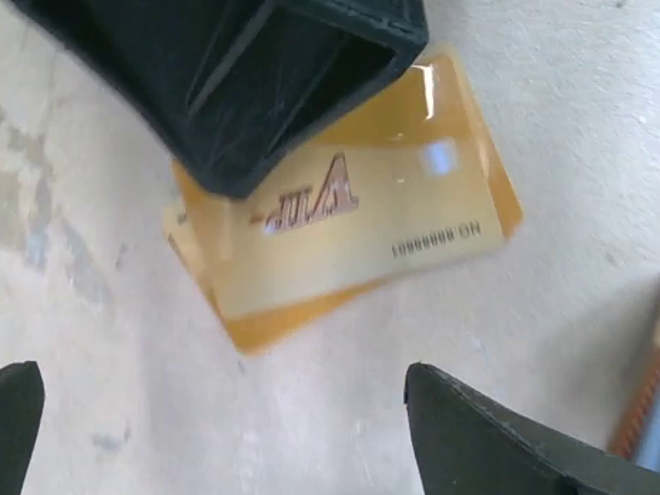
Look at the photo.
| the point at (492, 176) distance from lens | 17.4 centimeters |
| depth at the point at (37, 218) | 20.9 centimeters |
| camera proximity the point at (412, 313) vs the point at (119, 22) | the point at (119, 22) |
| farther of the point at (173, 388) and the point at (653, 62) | the point at (173, 388) |
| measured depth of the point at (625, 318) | 18.6 centimeters |
